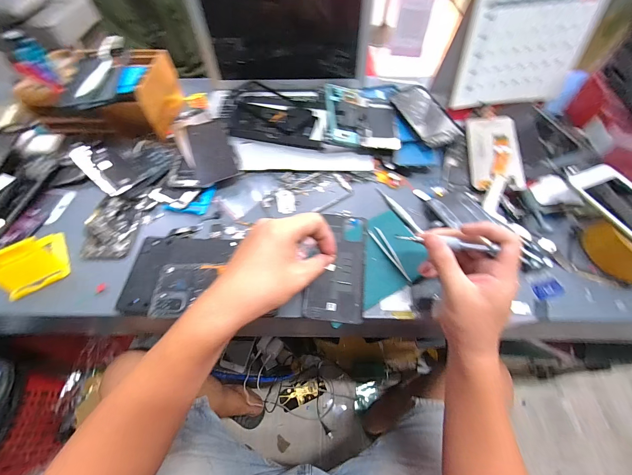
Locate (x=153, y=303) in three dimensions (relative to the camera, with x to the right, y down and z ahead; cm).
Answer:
(-20.3, 8.2, 34.3)

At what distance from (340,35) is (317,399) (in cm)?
109.9

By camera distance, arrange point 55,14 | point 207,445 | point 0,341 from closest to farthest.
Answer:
point 207,445
point 0,341
point 55,14

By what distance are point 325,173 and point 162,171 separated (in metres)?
0.279

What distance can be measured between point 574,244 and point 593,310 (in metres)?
0.096

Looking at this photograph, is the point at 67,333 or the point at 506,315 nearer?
the point at 506,315

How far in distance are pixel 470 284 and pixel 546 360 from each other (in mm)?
667

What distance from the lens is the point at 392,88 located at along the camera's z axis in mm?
557

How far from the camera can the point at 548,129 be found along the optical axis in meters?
0.467

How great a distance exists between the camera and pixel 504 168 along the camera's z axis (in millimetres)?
441

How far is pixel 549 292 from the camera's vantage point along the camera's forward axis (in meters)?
0.360

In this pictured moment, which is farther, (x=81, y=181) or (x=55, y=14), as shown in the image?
(x=55, y=14)

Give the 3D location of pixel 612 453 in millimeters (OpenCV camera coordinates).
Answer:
(895, 649, 830)

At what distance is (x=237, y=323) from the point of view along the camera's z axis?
251 mm

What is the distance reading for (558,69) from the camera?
18.89 inches

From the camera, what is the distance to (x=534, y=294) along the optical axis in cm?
35.9

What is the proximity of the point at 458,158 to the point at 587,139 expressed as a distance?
21.6 centimetres

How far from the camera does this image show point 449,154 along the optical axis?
480 millimetres

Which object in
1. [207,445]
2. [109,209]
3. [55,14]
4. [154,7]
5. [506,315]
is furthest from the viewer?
[55,14]

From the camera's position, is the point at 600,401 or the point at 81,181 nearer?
the point at 81,181

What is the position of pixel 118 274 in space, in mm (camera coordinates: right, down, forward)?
(-274, 52, 382)

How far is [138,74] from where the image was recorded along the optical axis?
0.458 metres

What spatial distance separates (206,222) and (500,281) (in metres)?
0.396
